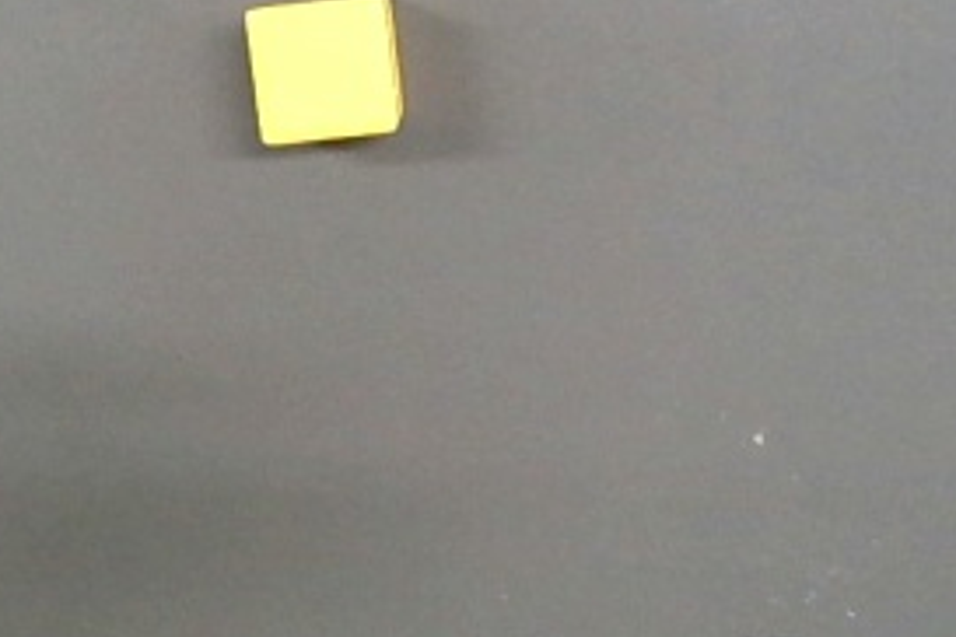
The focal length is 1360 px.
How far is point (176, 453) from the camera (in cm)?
56.8
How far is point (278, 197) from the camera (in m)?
0.55
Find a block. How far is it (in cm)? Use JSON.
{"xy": [323, 75], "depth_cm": 48.9}
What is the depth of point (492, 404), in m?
0.56
